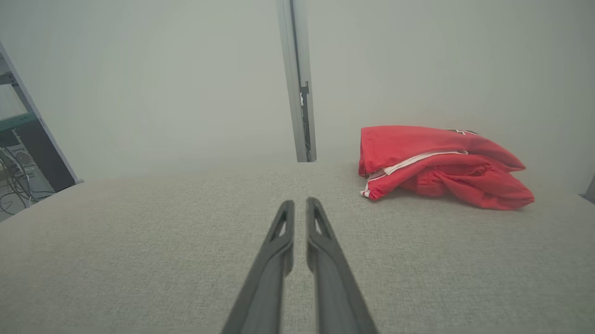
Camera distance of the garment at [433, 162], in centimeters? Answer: 29.9 centimeters
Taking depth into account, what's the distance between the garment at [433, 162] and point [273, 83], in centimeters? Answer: 54.9 centimeters
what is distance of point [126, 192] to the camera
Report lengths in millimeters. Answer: 469 millimeters
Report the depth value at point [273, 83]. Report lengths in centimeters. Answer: 69.7 centimeters
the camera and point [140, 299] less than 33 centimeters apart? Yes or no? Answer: Yes
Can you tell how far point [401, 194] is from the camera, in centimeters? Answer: 33.2 centimeters
